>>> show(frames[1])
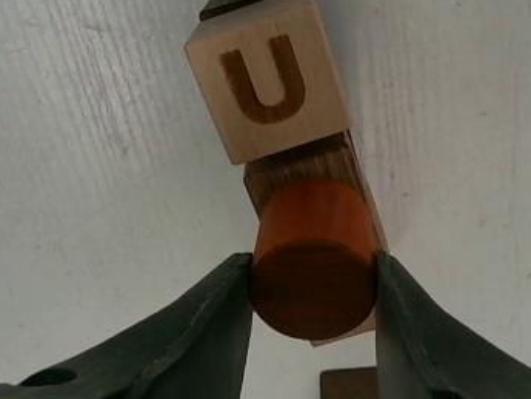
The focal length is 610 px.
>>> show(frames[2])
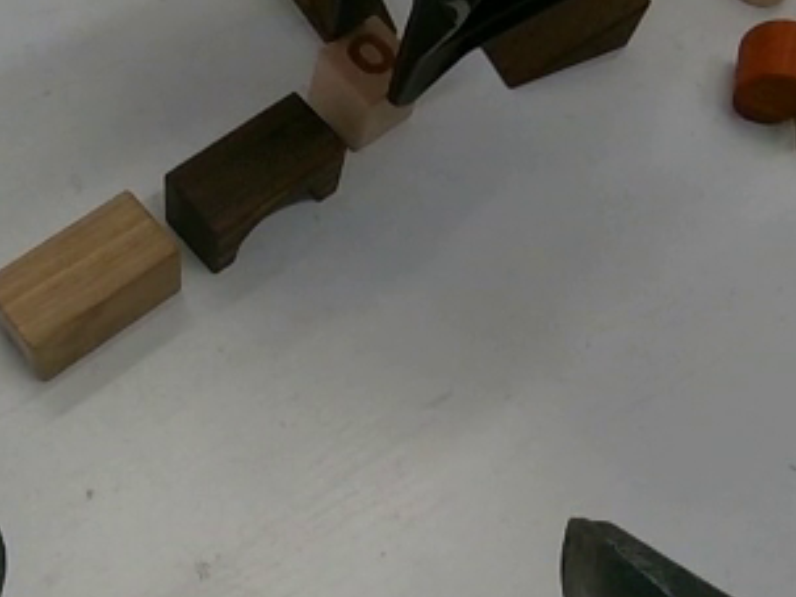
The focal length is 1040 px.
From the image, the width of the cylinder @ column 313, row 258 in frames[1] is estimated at 27 mm.
